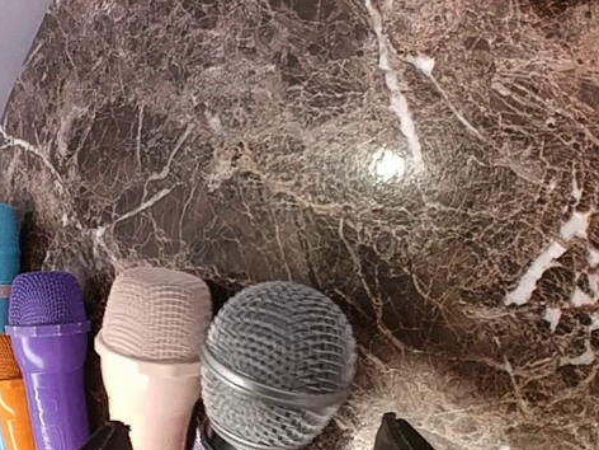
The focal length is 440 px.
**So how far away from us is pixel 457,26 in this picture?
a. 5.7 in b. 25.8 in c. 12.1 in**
a.

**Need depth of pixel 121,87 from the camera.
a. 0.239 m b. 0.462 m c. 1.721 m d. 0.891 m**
a.

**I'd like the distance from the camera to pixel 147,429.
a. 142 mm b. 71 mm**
a.

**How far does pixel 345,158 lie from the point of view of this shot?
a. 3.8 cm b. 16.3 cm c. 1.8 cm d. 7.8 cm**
b.

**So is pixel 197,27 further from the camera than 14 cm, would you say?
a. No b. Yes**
b.

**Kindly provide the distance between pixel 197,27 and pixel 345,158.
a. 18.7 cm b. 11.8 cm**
b.

